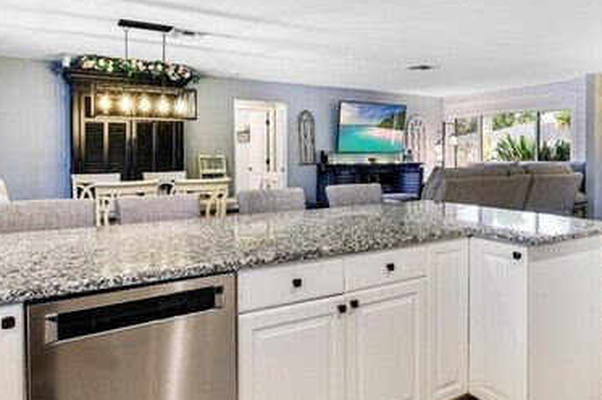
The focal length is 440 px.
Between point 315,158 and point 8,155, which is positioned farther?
point 315,158

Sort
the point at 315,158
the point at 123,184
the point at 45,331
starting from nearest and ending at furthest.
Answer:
1. the point at 45,331
2. the point at 123,184
3. the point at 315,158

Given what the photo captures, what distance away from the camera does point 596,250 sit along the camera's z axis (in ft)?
7.45

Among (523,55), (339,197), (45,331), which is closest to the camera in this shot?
(45,331)

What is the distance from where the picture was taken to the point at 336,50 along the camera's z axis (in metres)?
4.90

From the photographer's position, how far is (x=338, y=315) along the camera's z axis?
1818 millimetres

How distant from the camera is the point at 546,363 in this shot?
2.09 m

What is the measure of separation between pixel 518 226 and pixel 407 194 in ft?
19.7

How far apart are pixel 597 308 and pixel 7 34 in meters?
5.19

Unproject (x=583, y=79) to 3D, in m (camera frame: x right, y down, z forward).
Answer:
(4.32, -1.86, 6.69)

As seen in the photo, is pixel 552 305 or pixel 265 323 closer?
pixel 265 323

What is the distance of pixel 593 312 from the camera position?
2280mm

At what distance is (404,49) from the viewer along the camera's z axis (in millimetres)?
4841

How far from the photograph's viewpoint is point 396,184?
8544 millimetres

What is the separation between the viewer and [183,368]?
59.8 inches

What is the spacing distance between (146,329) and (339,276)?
0.76 meters

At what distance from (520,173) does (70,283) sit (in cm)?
532

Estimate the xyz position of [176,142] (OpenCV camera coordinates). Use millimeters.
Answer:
(-1759, -827, 6116)

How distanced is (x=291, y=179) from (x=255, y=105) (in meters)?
1.41

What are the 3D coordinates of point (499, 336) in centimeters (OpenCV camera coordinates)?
(91, 62, 212)

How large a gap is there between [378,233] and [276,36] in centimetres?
290

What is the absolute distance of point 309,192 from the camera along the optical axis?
7792 mm

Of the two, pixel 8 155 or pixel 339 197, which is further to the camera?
pixel 8 155
